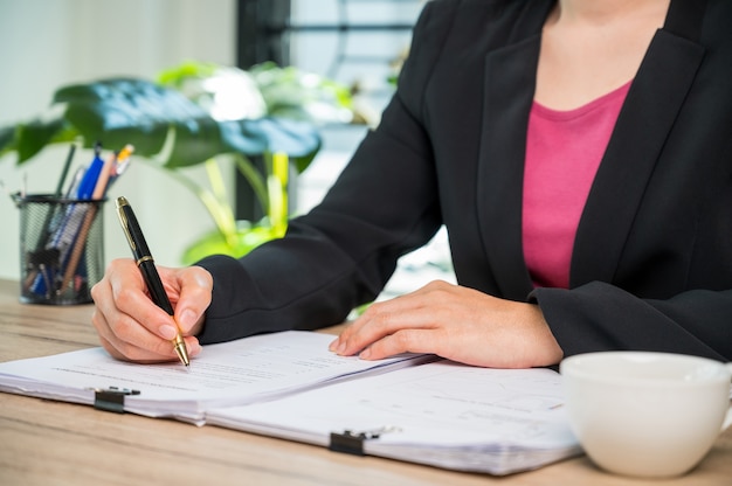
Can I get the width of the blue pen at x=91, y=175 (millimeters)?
Best guess: 12 millimeters.
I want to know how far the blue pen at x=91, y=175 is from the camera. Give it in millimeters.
It's about 1488 millimeters away.
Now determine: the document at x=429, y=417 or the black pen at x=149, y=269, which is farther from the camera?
Looks like the black pen.
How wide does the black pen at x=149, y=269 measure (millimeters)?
Somewhere near 11 millimeters.
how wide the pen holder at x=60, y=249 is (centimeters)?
That'd be about 7.5 centimeters.
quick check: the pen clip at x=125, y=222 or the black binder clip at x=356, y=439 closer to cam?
That would be the black binder clip.
